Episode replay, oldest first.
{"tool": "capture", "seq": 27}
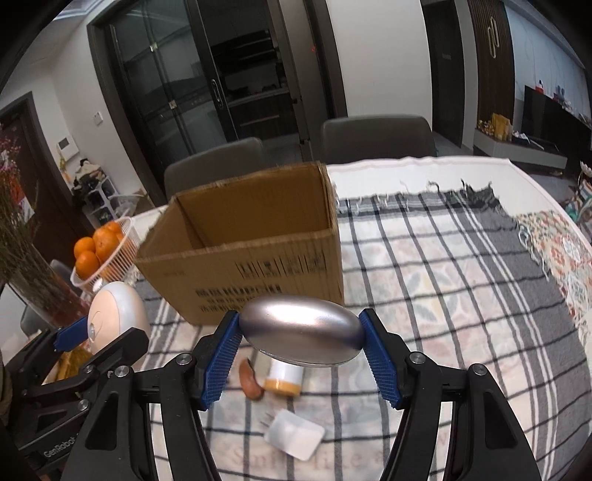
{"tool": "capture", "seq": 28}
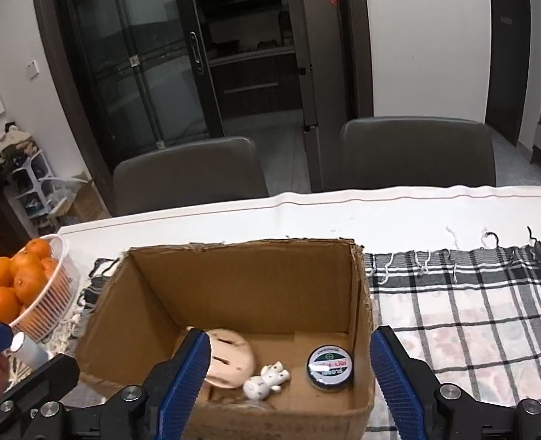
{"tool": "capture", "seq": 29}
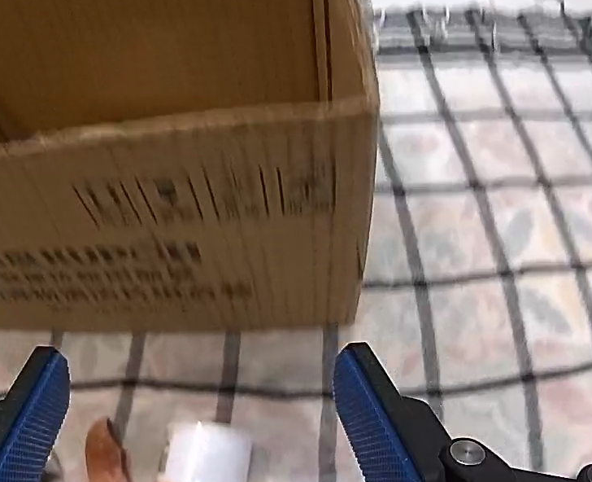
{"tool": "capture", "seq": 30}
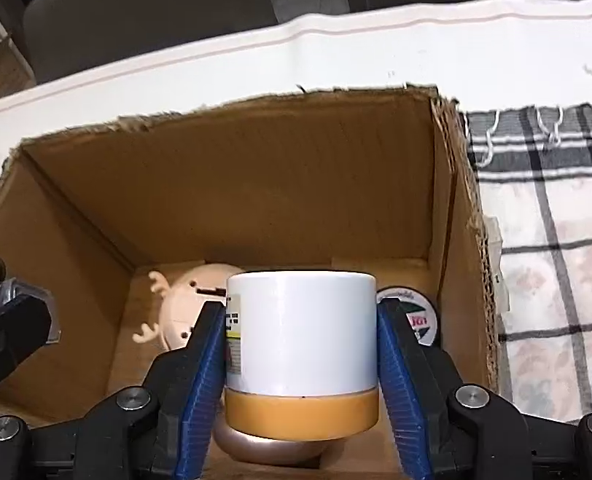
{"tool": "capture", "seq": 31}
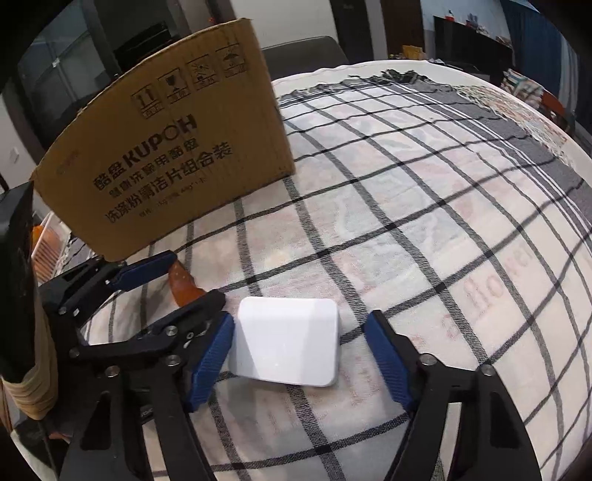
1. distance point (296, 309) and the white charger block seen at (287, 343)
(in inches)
0.7
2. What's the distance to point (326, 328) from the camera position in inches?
4.1
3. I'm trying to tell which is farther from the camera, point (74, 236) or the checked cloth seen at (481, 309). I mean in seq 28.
point (74, 236)
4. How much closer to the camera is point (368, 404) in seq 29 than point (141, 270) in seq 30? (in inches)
9.2
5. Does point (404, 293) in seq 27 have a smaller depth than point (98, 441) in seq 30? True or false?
False
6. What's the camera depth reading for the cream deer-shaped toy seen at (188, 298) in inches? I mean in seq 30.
10.4
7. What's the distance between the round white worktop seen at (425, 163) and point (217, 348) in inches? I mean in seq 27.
26.0
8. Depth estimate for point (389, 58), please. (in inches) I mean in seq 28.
42.7
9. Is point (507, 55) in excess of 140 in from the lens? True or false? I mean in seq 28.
False
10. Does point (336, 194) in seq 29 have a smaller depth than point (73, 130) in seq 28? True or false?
True
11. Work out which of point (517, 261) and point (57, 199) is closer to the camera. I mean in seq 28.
point (517, 261)
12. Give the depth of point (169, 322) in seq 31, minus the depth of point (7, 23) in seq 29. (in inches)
-4.9
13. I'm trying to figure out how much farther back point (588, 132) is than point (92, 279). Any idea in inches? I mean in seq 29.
4.7
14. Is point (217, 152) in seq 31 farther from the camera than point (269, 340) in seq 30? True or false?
True
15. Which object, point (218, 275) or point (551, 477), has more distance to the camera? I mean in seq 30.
point (218, 275)
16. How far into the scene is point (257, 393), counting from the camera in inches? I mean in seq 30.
3.8
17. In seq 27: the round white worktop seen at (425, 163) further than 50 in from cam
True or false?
False
